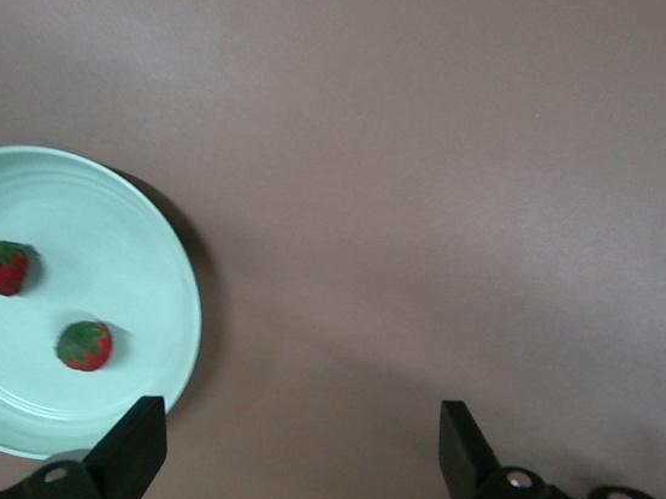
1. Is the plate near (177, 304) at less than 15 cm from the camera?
no
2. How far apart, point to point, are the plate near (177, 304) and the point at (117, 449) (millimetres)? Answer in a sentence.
The segment joining the plate near (177, 304) and the point at (117, 449) has a length of 191 mm.
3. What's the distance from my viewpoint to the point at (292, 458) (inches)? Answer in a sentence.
From where the picture was taken, the point at (292, 458) is about 12.9 in away.
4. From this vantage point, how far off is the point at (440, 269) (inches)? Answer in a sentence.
The point at (440, 269) is at a depth of 12.1 in.
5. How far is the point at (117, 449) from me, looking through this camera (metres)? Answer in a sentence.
Seen from the camera, the point at (117, 449) lies at a depth of 0.117 m.
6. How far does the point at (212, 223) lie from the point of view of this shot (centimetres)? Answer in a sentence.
The distance between the lens and the point at (212, 223) is 30.3 cm.
